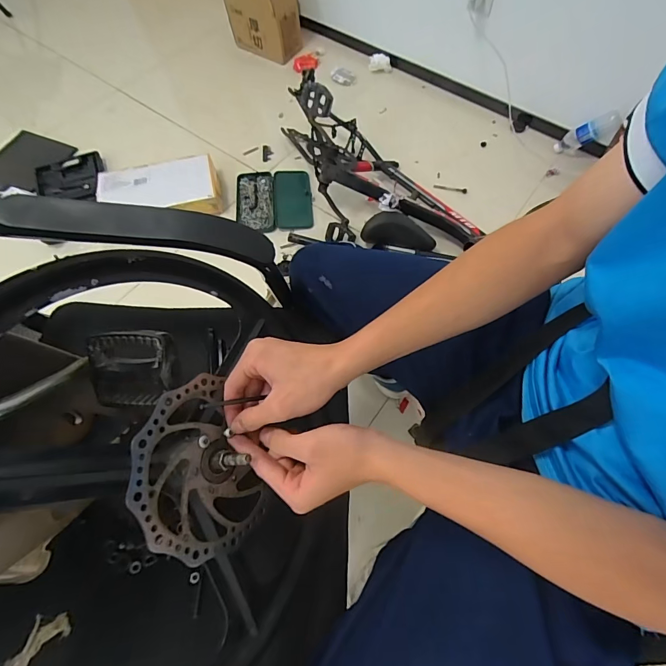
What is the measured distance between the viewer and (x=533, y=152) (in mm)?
1311

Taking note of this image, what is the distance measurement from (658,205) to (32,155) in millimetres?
1713

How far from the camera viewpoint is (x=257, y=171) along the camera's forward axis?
1.328m

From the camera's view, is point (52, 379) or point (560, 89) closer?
point (52, 379)

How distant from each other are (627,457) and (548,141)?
4.649 ft

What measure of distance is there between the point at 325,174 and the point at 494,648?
43.33 inches

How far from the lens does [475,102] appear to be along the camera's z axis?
143.0 centimetres

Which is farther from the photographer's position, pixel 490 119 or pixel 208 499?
pixel 490 119

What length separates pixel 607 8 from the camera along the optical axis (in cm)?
133.0

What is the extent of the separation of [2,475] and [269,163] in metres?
1.262

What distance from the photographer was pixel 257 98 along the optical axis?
1751 millimetres

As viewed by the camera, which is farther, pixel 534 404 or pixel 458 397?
pixel 458 397

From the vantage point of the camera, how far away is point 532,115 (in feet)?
4.445

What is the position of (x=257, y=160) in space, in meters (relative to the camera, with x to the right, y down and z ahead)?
(-0.258, -0.618, 1.354)

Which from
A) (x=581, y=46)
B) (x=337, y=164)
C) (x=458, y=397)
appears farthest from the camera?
(x=581, y=46)

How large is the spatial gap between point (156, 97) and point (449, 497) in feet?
6.660

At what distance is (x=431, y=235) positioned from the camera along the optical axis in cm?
113.1

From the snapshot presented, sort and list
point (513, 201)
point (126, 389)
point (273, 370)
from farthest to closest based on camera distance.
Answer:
point (513, 201), point (126, 389), point (273, 370)

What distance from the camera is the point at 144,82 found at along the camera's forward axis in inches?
65.66

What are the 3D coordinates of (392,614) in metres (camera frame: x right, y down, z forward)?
(0.061, 0.276, 0.389)

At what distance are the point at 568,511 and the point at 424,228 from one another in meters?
0.967

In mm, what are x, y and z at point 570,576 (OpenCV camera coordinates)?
(174, 177, 272)

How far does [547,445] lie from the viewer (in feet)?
1.189
